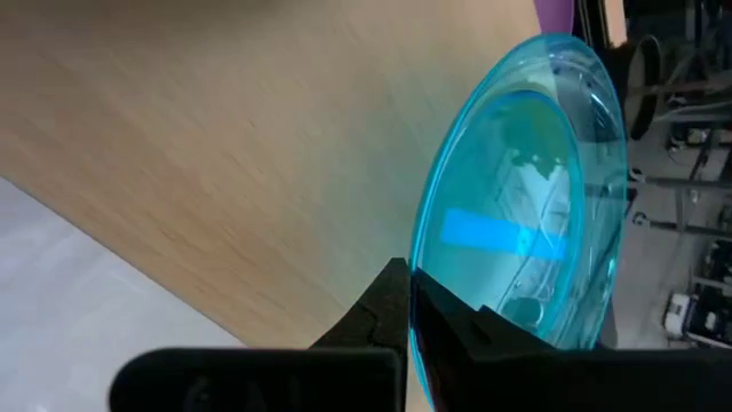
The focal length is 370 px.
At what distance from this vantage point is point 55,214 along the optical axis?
7.9cm

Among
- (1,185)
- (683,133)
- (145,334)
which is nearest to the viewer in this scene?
(1,185)

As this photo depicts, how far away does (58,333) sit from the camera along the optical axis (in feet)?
0.280

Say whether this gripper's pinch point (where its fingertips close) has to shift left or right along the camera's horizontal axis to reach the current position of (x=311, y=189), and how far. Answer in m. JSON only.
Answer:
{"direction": "left", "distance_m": 0.028}

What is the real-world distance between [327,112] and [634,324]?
434.3 centimetres

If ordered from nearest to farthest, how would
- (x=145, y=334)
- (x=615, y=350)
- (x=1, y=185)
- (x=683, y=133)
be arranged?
(x=615, y=350) → (x=1, y=185) → (x=145, y=334) → (x=683, y=133)

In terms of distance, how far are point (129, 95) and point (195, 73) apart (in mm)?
15

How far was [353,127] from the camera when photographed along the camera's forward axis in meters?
0.118

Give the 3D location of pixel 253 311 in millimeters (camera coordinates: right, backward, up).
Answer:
(-33, -108, -30)

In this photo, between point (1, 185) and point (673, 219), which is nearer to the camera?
point (1, 185)

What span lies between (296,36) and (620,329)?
4110mm

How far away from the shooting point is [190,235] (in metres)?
0.094

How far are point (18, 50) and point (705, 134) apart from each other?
13.974 ft

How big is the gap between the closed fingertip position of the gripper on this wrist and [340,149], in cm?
4.3

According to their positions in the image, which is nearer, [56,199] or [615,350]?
[615,350]

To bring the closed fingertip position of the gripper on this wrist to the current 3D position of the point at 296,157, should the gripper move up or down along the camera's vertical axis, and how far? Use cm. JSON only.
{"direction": "up", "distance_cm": 3.4}

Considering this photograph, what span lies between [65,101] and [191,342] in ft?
0.216

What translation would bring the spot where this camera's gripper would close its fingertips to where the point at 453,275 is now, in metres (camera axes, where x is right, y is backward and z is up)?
(0.022, -0.031, -0.006)

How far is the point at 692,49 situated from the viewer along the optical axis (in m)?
2.747

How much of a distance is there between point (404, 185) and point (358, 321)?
0.075 meters

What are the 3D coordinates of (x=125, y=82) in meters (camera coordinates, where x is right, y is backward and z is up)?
(-0.053, -0.080, 0.028)

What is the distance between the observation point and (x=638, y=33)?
2.241 m

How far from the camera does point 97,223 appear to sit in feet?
0.268

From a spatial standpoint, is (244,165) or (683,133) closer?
(244,165)

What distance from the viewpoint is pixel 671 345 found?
3.828 metres

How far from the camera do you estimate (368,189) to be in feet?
0.415

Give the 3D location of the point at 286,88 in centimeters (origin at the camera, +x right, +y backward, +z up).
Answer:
(-2.2, -10.3, 3.3)
